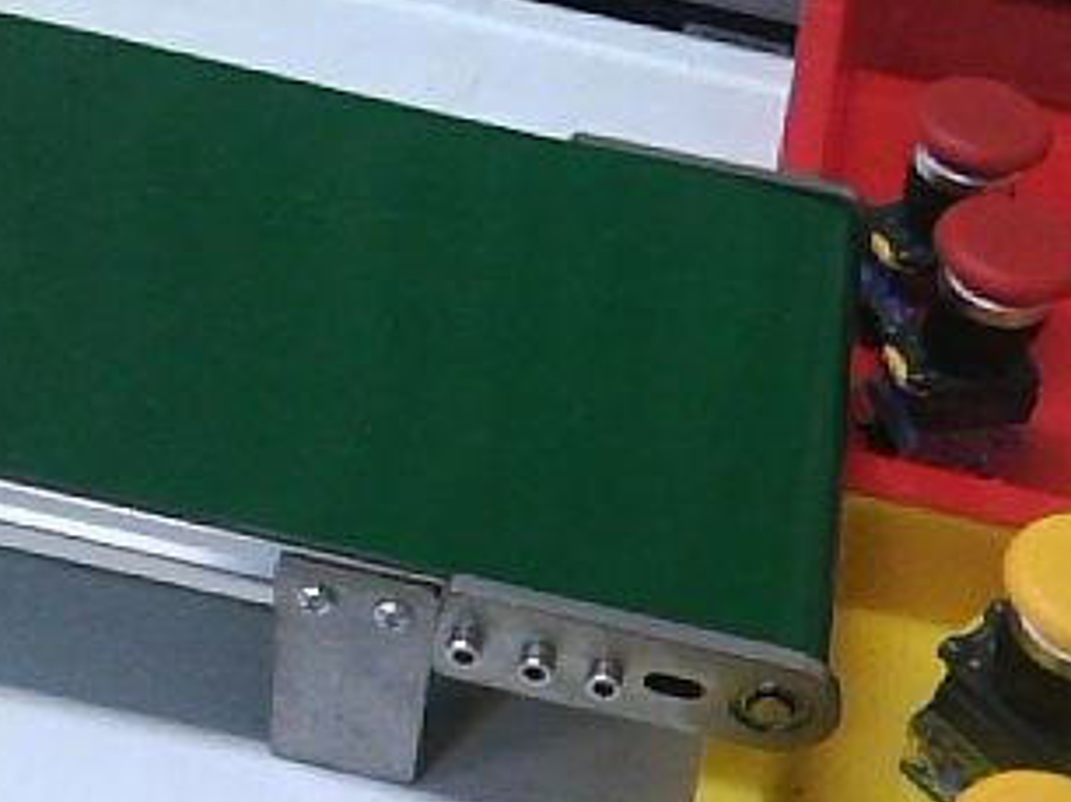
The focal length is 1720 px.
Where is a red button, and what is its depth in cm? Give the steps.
Location: (985, 127)
Endpoints: (918, 127), (1048, 127)
Apparent span = 1048 − 918 = 130 px
True span ≈ 3.4 cm
Depth = focal length × true span / apparent span = 1720 × 3.4 / 130 = 45.0 cm
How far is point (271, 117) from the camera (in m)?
0.43
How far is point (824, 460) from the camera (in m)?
0.37
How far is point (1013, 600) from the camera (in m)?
0.35
